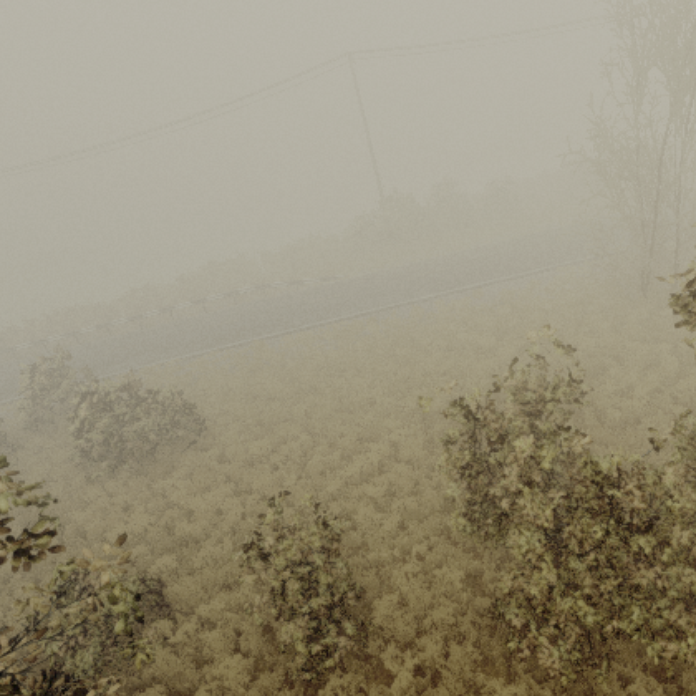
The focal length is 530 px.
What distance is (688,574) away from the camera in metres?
5.81

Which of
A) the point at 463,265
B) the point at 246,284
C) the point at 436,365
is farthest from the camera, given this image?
the point at 246,284

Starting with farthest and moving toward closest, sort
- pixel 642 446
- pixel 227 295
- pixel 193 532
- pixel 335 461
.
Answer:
1. pixel 227 295
2. pixel 335 461
3. pixel 193 532
4. pixel 642 446

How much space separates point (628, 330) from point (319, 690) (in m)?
14.1

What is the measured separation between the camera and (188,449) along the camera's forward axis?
18.2m

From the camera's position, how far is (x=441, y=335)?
20.4 metres

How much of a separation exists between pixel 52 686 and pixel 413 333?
57.2 ft

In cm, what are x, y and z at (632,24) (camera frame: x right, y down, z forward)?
(951, -1076, 1733)

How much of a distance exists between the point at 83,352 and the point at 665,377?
3029 centimetres

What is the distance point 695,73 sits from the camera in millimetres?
15769

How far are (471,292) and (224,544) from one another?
55.5 feet

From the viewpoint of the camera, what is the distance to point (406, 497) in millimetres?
11875

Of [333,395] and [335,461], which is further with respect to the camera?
[333,395]

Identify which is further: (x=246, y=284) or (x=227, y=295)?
(x=246, y=284)

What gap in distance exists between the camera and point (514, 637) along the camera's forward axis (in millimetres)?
7453

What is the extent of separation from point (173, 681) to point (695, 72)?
21002 millimetres

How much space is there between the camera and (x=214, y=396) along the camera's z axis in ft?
68.9

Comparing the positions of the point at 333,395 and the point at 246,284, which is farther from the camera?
the point at 246,284

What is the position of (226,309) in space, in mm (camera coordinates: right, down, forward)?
(-7213, -2306, 33692)

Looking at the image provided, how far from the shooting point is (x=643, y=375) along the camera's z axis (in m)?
14.5
